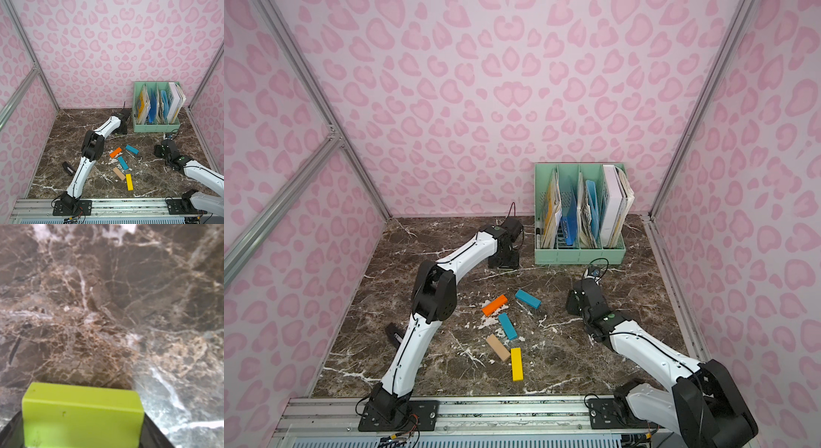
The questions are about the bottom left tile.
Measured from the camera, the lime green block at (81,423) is 81mm away.
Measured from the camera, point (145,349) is 94mm away.
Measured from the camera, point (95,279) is 81mm away.
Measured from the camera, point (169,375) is 100mm away.
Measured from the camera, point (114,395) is 88mm away.
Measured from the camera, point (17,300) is 76mm away.
